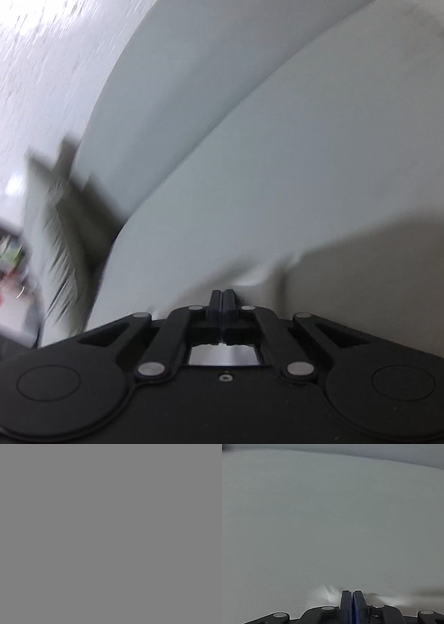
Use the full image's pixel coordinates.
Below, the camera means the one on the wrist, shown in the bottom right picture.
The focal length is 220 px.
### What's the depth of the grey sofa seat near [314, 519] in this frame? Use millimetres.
233

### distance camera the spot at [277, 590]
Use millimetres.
165

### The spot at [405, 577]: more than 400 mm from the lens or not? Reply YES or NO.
NO

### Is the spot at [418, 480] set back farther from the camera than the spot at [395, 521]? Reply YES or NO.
YES

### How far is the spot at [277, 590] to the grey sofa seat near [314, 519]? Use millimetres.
92

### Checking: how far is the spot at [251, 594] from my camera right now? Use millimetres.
161

